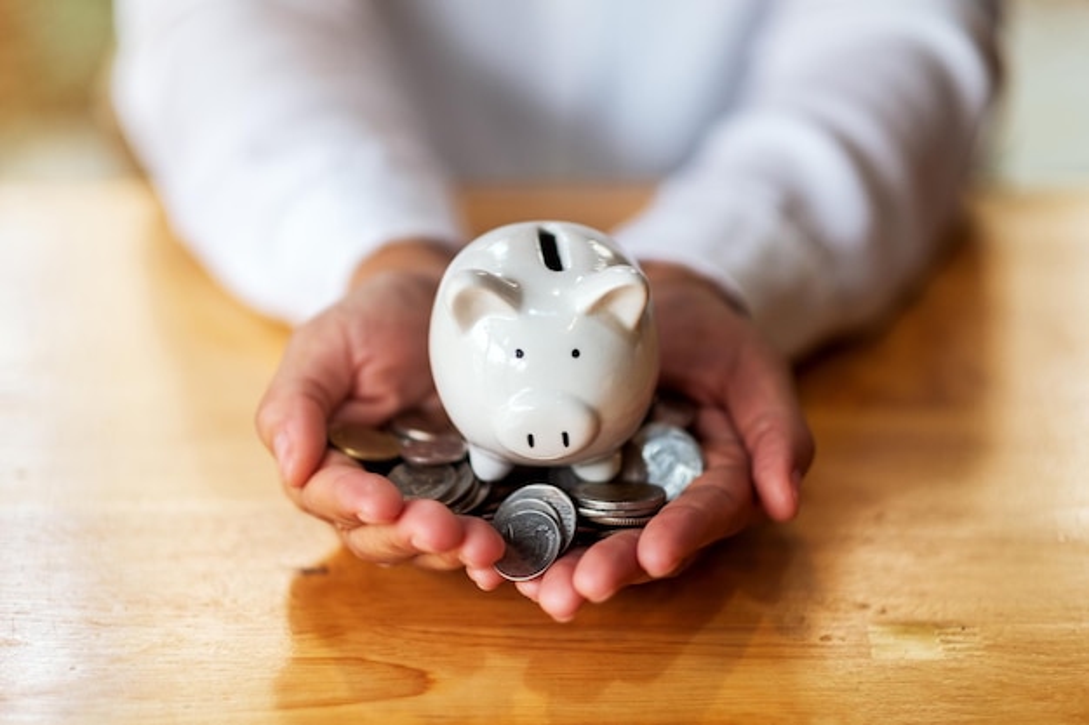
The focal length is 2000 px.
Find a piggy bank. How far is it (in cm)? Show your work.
Pixel: (545, 350)
Opposite edges: (531, 225), (555, 465)
Size in the image = √((555 - 531)² + (465 - 225)²) = 241 px
Actual size ≈ 6.3 cm
Depth = focal length × actual size / size in the image = 2000 × 6.3 / 241 = 52.3 cm
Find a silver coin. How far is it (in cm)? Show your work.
Pixel: (620, 498)
Opposite edges: (571, 496), (665, 499)
Size in the image = √((665 - 571)² + (499 - 496)²) = 94 px
Actual size ≈ 2.5 cm
Depth = focal length × actual size / size in the image = 2000 × 2.5 / 94 = 53.2 cm
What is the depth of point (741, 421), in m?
0.58
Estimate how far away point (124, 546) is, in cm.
58.4
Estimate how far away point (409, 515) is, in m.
0.52
